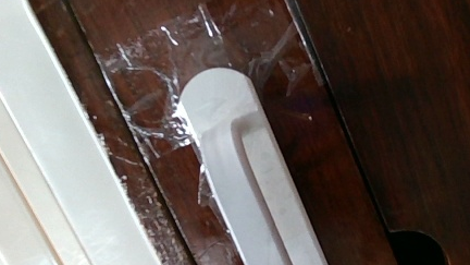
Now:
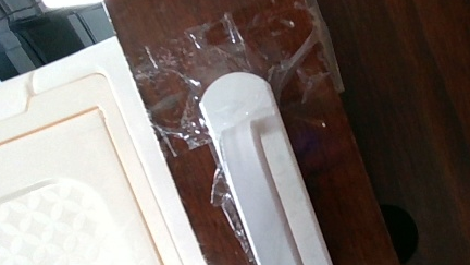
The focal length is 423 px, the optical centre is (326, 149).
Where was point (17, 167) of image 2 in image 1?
out of view
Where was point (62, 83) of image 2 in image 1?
out of view
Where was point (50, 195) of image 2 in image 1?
out of view
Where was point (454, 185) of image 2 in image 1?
out of view
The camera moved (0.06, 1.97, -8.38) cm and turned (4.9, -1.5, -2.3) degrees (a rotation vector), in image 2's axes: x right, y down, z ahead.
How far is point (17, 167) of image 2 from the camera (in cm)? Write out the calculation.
Same point in image 1: out of view, so can't triangulate
Depth ≈ 25.7 cm
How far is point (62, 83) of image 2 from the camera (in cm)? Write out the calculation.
Same point in image 1: out of view, so can't triangulate
Depth ≈ 25.0 cm
